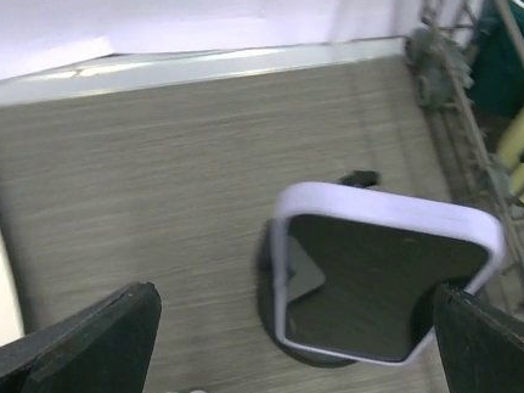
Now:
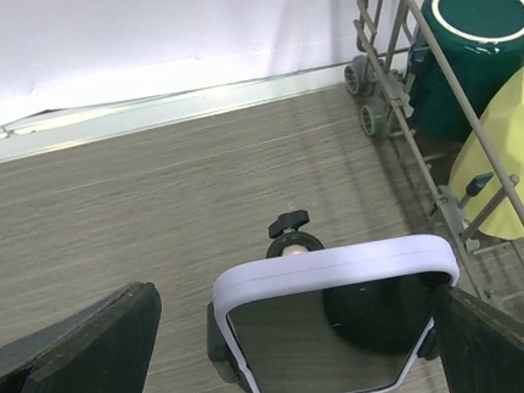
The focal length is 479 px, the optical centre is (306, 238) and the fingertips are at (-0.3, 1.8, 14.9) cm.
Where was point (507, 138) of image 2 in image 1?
out of view
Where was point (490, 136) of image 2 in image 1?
out of view
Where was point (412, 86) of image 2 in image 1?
[474, 57]
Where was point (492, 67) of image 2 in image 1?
out of view
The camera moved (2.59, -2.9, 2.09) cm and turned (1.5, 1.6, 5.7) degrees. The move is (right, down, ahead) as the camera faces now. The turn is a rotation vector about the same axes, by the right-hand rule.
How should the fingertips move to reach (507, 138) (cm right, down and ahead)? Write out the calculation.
Same point in image 1: out of view, so can't triangulate
Depth ≈ 28.5 cm
Right of the camera = (x - centre x) · depth / focal length = (507 - 306) · 28.5 / 479 = 12.0 cm
Down from the camera = (y - centre y) · depth / focal length = (138 - 238) · 28.5 / 479 = -5.9 cm
Offset = (right, down, depth) - fingertips = (12.0, -5.9, 28.5) - (-0.3, 1.8, 14.9) = (12.3, -7.7, 13.6) cm
Would the fingertips close on that exact spot? no
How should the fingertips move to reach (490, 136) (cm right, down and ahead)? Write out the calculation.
Same point in image 1: out of view, so can't triangulate
Depth ≈ 29.7 cm
Right of the camera = (x - centre x) · depth / focal length = (490 - 306) · 29.7 / 479 = 11.4 cm
Down from the camera = (y - centre y) · depth / focal length = (136 - 238) · 29.7 / 479 = -6.3 cm
Offset = (right, down, depth) - fingertips = (11.4, -6.3, 29.7) - (-0.3, 1.8, 14.9) = (11.7, -8.1, 14.8) cm
Would the fingertips close on that exact spot? no
